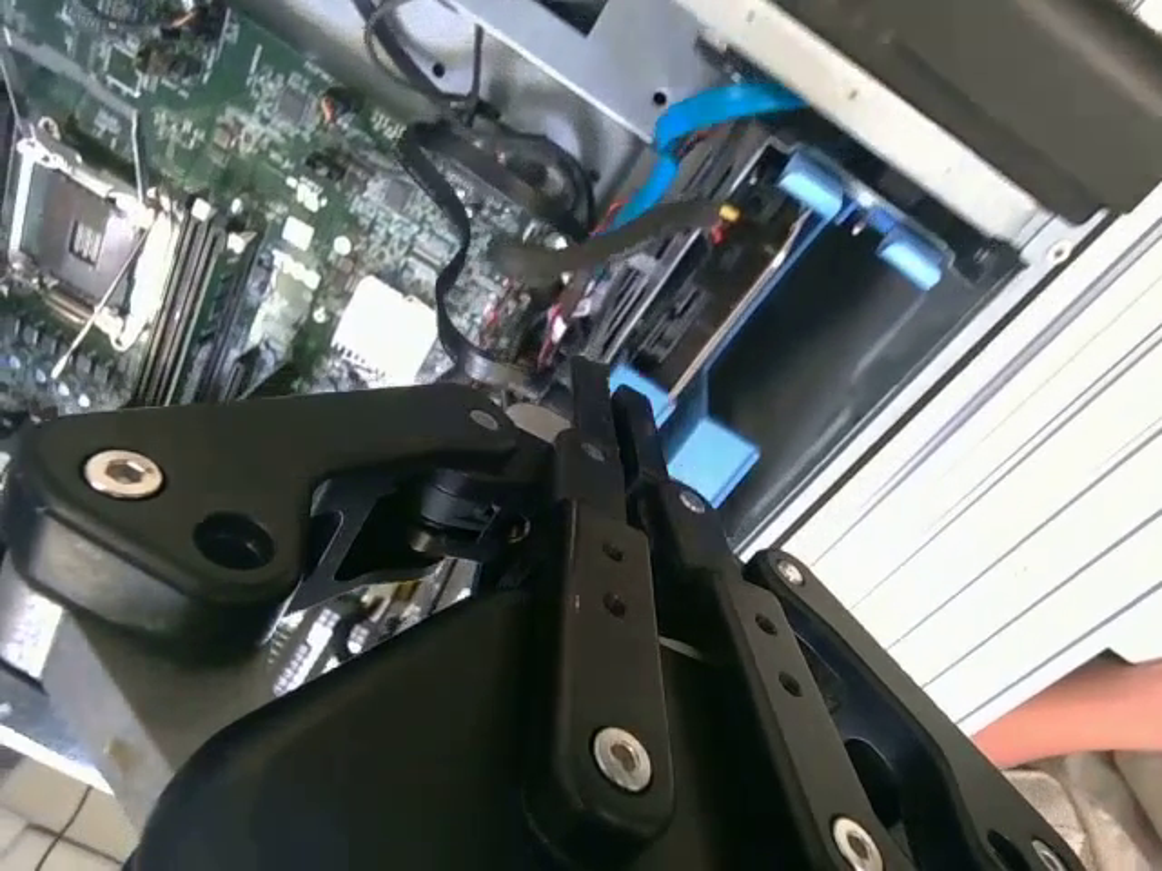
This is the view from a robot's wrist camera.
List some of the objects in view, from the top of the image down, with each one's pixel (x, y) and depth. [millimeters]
- black cable: [463, 109], 311 mm
- black cable: [462, 147], 319 mm
- green motherboard: [196, 209], 334 mm

